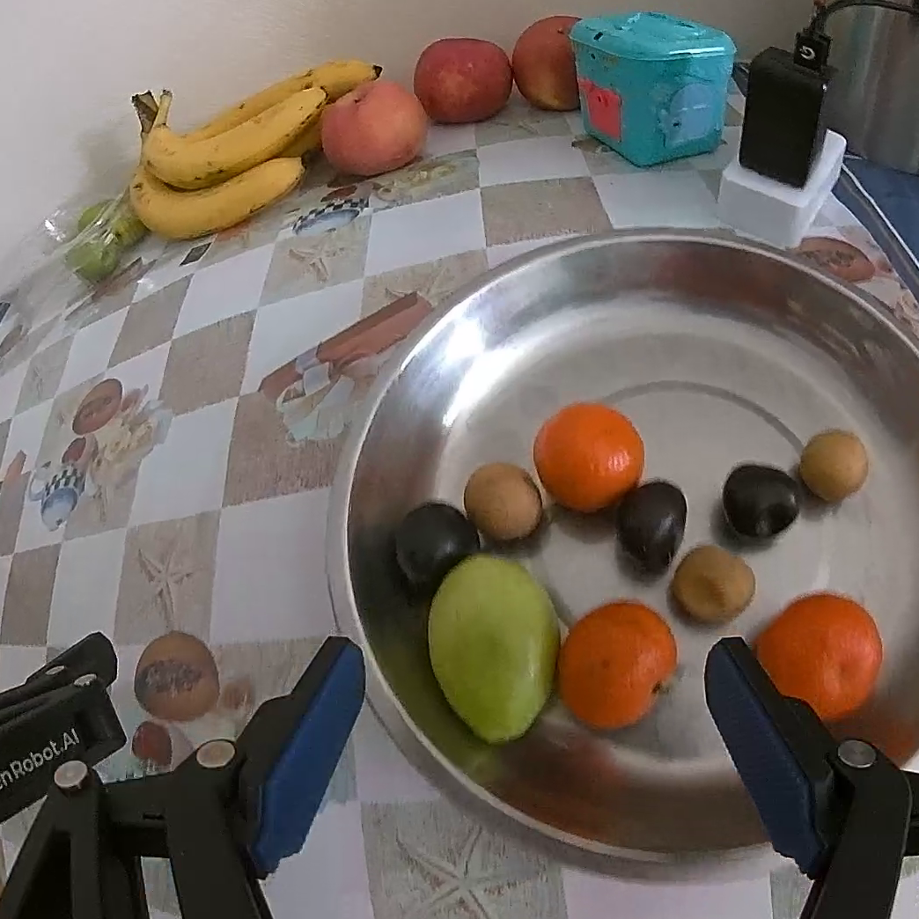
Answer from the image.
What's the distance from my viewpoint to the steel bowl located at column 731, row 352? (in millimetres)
About 208 millimetres.
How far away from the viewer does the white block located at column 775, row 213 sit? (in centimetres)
About 22.4 centimetres.
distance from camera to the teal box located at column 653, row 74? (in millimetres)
About 214 millimetres.
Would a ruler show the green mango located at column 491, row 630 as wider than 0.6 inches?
Yes.
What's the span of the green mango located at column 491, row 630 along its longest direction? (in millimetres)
About 54 millimetres.
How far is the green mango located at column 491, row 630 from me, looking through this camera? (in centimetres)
About 14.4 centimetres.
